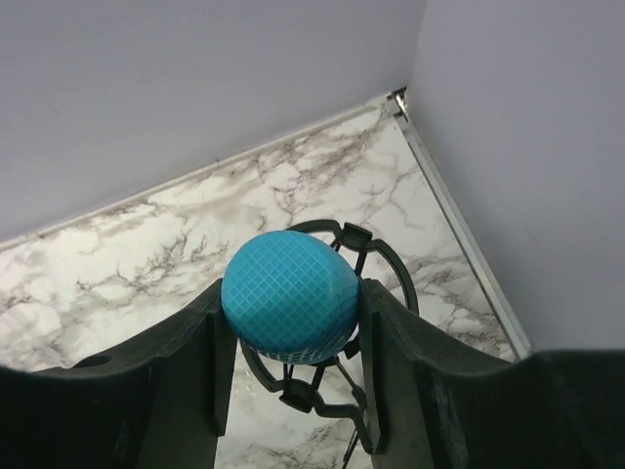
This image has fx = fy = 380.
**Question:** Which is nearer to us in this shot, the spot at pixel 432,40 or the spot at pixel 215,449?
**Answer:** The spot at pixel 215,449.

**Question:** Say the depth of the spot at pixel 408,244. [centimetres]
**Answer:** 46.7 cm.

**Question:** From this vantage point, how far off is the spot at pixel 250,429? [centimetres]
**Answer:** 42.3 cm.

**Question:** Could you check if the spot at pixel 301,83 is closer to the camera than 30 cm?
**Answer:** No.

